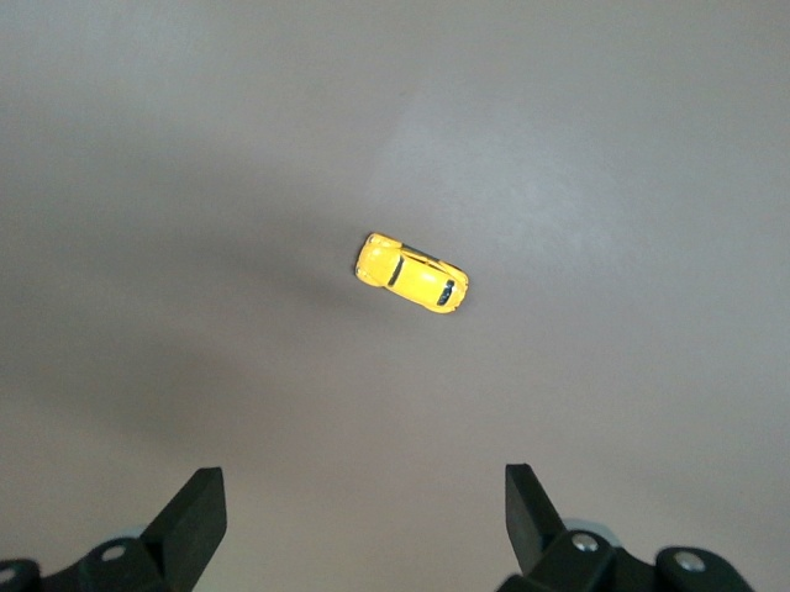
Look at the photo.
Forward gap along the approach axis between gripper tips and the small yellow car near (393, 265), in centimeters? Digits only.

26.7

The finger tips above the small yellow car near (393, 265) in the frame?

no

